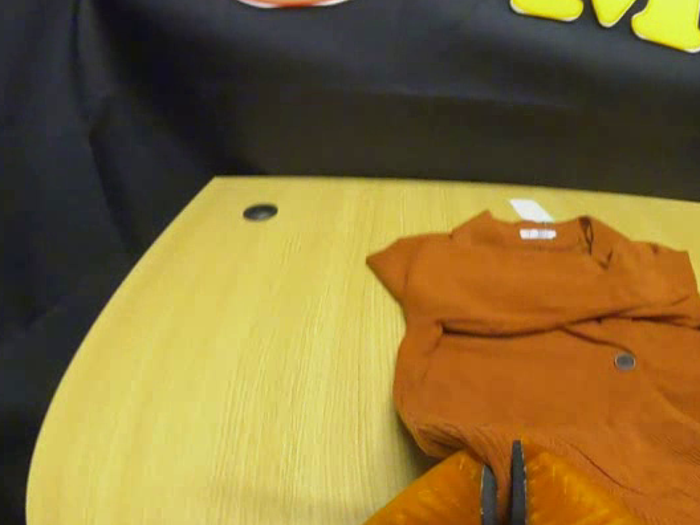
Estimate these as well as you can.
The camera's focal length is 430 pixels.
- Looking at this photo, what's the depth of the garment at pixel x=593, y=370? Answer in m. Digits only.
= 0.321
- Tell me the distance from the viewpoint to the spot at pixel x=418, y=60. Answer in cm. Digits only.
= 58.8
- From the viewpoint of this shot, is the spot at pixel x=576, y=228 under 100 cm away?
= yes
